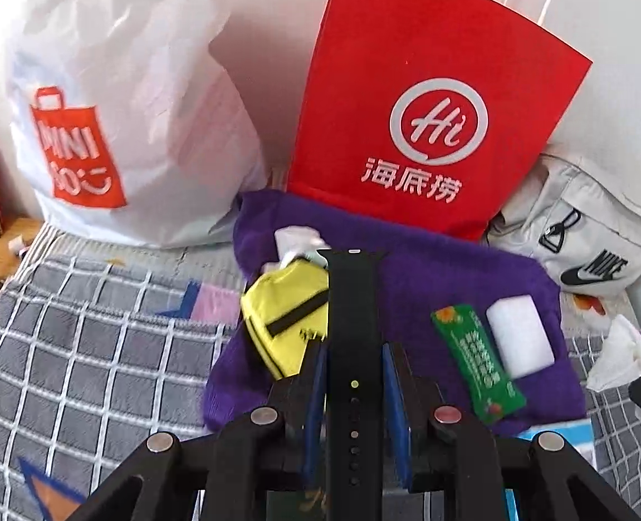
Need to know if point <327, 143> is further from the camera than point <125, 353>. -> yes
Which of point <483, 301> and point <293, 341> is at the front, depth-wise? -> point <293, 341>
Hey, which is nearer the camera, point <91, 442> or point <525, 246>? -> point <91, 442>
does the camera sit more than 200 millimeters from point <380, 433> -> no
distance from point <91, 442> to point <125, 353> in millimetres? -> 82
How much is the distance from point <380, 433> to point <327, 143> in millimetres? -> 246
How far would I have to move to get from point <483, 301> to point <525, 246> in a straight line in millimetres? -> 99
